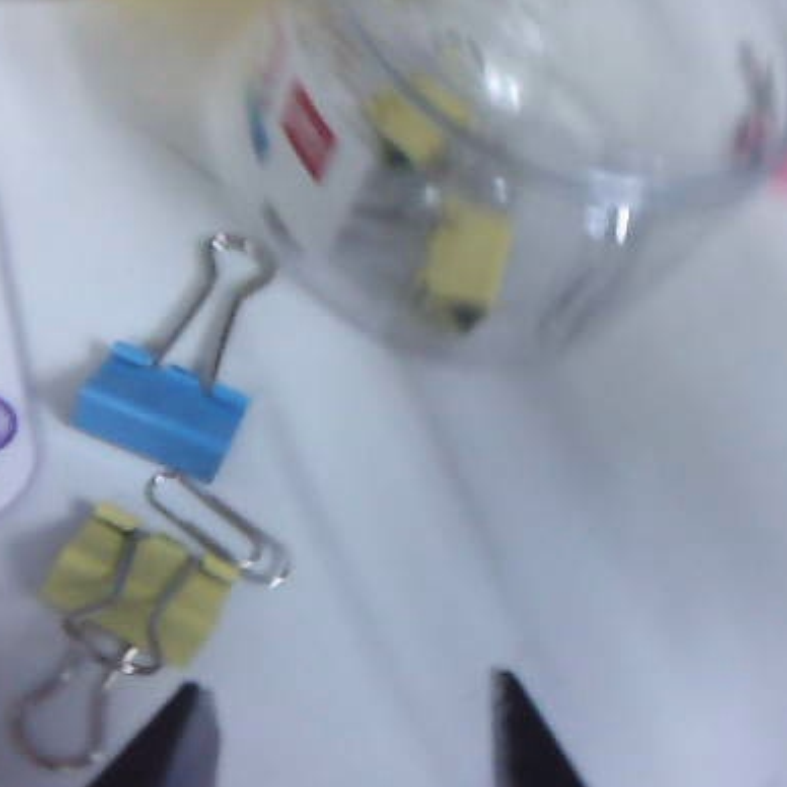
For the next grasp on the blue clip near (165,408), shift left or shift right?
left
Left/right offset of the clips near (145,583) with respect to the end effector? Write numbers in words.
thirty-nine millimetres to the left
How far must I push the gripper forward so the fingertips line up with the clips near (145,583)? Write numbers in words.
forty-six millimetres
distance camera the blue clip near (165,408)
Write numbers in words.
one hundred fifty-five millimetres
